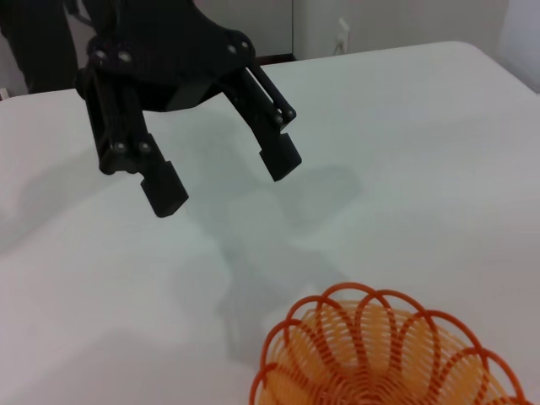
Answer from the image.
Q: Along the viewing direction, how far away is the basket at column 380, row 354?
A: 29.0 cm
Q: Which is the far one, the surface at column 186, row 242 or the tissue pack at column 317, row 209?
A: I can't spot any tissue pack.
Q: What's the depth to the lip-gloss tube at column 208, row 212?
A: I can't spot any lip-gloss tube.
